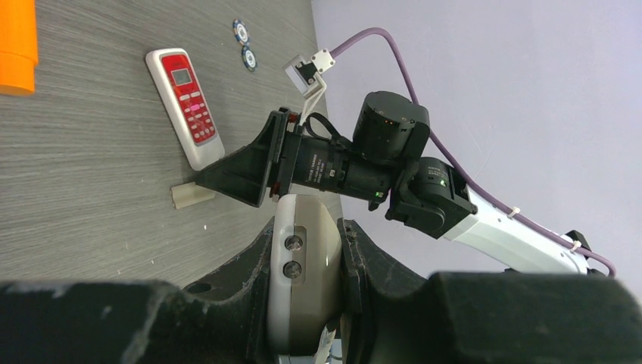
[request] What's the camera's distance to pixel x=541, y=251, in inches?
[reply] 14.5 in
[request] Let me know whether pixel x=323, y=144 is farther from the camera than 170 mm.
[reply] yes
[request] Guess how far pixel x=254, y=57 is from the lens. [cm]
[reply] 54.0 cm
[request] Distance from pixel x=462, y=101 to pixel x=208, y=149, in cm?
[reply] 63.9 cm
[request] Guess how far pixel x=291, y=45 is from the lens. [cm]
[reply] 69.5 cm
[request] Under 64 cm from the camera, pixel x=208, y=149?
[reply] yes
